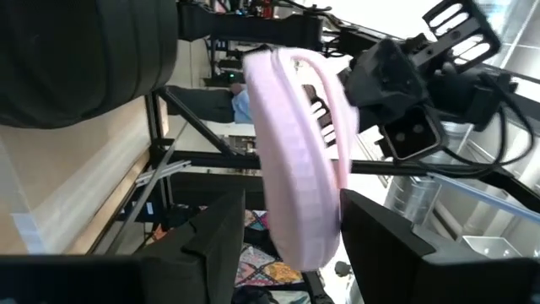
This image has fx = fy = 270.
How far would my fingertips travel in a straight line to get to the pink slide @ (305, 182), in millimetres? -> 16 millimetres
